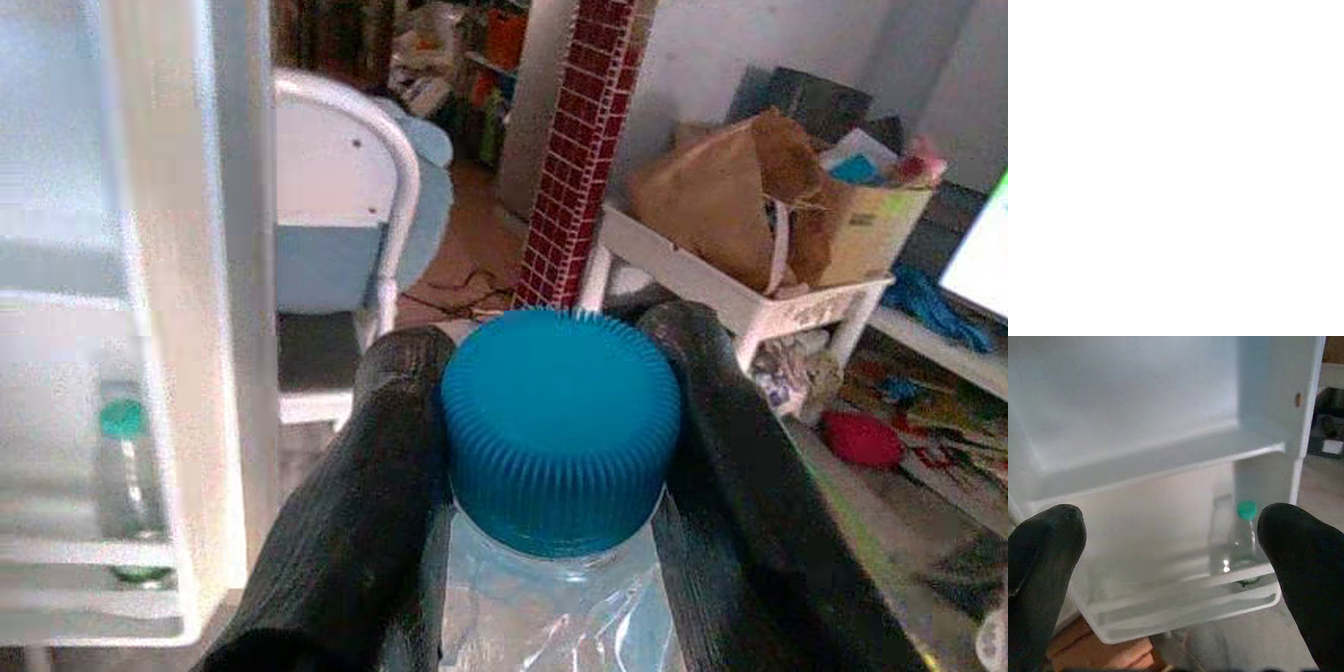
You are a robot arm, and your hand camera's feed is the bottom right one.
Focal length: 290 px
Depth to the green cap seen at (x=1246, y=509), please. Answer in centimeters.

44

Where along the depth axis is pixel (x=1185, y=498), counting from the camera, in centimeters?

46

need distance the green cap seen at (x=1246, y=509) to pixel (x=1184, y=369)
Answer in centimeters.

22

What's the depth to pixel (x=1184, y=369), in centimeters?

34

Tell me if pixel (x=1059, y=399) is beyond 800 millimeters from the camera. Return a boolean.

False

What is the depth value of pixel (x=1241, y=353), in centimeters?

34

